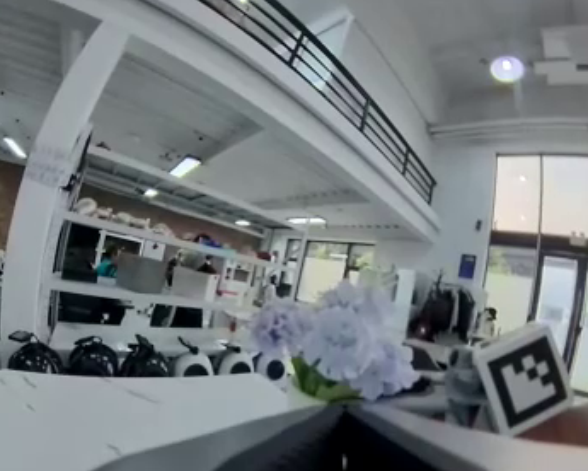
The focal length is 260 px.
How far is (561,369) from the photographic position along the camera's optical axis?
0.336 feet

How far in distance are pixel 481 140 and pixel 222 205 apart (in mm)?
5097

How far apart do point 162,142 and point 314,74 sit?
84.30 inches

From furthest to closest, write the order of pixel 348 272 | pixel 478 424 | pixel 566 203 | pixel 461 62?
pixel 348 272 → pixel 461 62 → pixel 566 203 → pixel 478 424

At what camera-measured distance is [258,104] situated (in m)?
2.044

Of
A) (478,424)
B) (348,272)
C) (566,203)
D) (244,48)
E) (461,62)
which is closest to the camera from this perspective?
(478,424)

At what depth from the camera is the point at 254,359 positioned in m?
1.984

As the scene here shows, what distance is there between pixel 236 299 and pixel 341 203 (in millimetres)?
2330

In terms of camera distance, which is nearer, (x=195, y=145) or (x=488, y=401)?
(x=488, y=401)

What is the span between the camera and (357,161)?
9.508ft

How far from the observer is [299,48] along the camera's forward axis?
2426mm

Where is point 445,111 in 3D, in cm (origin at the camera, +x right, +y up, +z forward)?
(310.7, 278.2, 478.2)

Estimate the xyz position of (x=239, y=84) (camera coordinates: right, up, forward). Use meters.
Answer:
(-0.440, 1.165, 1.917)

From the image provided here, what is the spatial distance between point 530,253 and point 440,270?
5.630 ft

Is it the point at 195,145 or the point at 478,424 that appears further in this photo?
the point at 195,145

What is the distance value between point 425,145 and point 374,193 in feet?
8.478

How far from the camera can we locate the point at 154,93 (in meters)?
2.419

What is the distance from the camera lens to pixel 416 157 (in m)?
4.184

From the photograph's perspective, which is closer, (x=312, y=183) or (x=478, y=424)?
(x=478, y=424)

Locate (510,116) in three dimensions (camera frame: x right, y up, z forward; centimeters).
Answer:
(401.6, 250.9, 381.4)

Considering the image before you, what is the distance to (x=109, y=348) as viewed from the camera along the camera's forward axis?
1356mm

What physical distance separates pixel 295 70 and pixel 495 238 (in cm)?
419.9

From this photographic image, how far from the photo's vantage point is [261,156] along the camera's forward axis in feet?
10.880
